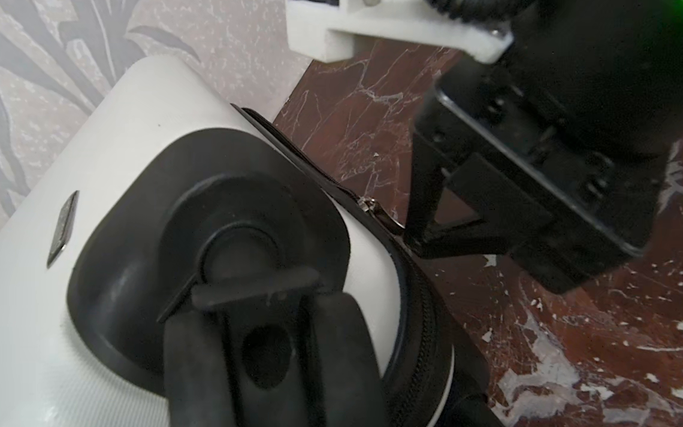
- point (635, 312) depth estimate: 227 mm
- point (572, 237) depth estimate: 117 mm
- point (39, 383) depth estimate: 104 mm
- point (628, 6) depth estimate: 105 mm
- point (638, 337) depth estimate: 221 mm
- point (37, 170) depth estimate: 457 mm
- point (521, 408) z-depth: 231 mm
